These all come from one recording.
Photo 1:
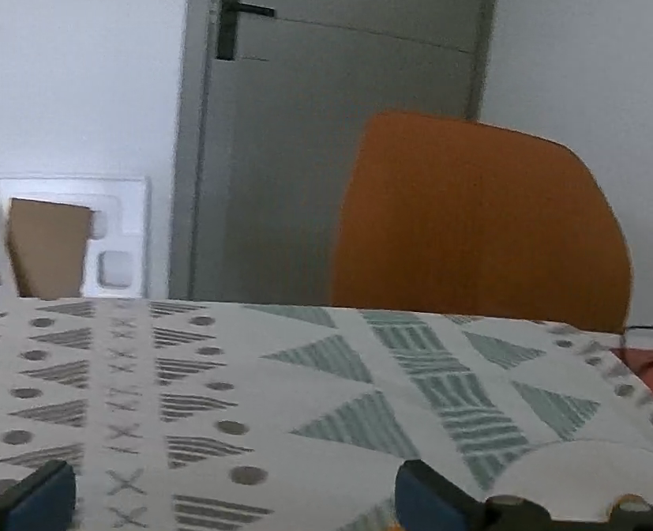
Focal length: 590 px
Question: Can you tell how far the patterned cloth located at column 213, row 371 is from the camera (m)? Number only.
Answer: 0.40

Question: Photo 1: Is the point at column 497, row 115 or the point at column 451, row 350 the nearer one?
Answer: point at column 451, row 350

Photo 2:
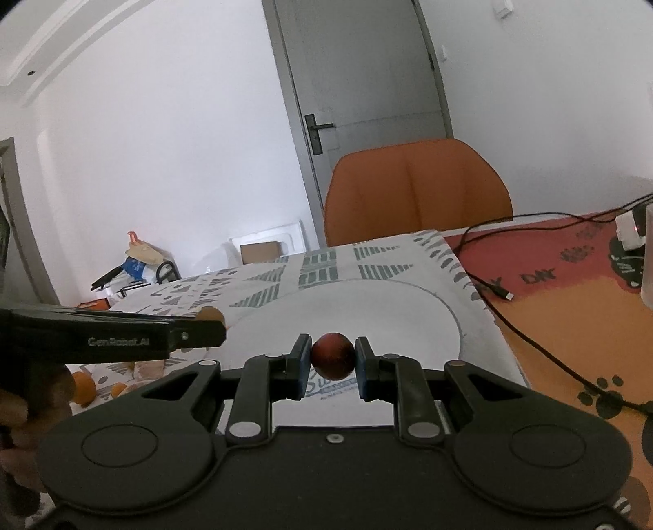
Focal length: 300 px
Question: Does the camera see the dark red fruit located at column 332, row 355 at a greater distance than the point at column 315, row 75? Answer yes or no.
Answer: no

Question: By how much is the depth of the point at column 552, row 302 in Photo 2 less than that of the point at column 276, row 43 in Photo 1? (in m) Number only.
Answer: 1.31

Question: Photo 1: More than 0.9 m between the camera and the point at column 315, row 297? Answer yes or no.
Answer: yes

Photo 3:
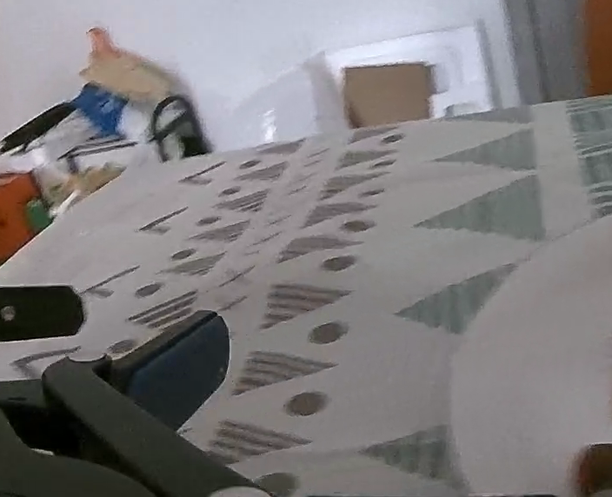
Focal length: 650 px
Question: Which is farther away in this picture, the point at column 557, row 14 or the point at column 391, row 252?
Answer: point at column 557, row 14

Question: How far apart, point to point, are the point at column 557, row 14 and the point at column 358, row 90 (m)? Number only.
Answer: 0.59

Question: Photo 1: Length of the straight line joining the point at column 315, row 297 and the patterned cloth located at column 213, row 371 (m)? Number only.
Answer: 1.48

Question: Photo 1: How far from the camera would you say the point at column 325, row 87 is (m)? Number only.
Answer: 1.65

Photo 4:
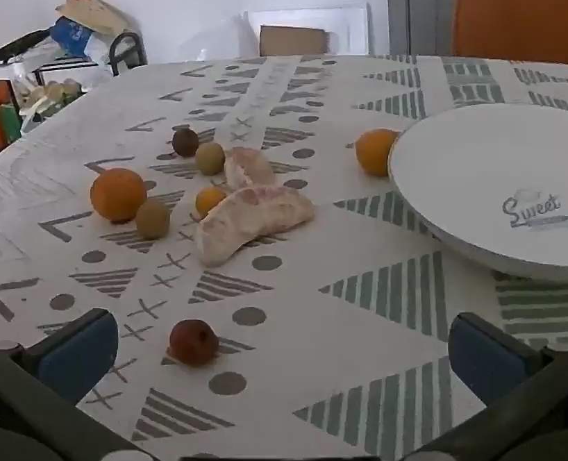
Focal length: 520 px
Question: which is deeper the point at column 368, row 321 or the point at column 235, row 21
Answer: point at column 235, row 21

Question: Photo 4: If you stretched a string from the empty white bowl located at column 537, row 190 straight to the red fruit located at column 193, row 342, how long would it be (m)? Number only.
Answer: 0.27

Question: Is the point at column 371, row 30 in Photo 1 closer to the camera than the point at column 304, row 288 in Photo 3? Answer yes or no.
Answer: no

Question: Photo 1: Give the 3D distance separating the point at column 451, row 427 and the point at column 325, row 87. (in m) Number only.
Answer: 1.42

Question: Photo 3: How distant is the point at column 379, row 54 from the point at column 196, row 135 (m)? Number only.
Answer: 0.68

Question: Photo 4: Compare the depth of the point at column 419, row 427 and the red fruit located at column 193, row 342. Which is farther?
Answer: red fruit located at column 193, row 342

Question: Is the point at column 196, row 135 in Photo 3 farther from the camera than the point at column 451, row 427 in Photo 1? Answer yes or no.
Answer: yes

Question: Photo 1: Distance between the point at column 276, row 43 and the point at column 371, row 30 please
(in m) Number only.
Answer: 0.28

